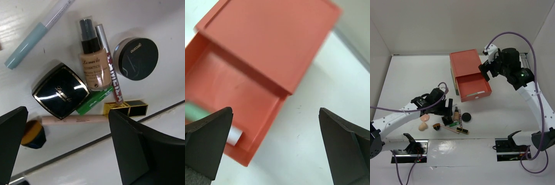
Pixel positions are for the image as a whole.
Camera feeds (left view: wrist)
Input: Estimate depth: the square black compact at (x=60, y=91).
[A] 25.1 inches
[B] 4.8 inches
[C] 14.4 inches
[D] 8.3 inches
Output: [D] 8.3 inches
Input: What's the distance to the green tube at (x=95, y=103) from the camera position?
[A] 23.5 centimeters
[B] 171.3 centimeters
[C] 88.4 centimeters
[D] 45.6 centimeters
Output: [A] 23.5 centimeters
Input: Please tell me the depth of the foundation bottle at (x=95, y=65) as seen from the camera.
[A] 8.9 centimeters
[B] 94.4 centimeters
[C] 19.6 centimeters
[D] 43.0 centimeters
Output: [C] 19.6 centimeters
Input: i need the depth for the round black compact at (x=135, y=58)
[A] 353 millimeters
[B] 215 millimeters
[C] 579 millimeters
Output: [B] 215 millimeters
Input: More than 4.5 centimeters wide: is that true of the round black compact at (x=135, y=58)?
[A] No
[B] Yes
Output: [B] Yes
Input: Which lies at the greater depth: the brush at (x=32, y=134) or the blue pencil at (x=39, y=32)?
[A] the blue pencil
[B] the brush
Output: [B] the brush
